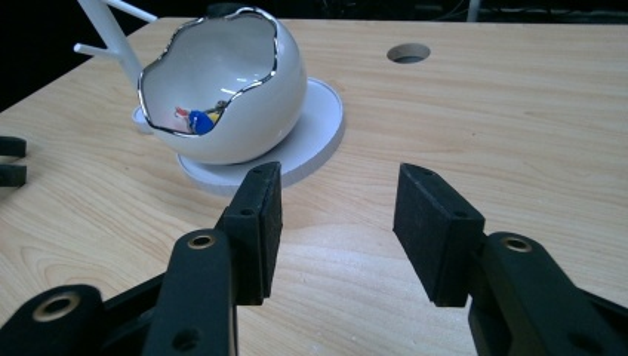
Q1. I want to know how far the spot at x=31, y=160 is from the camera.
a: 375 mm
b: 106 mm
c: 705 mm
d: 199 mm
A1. a

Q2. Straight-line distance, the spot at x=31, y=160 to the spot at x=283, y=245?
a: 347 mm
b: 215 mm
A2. a

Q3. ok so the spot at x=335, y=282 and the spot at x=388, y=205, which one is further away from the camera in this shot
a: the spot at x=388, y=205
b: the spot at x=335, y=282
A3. a

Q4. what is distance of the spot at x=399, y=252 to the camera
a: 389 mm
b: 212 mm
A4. b

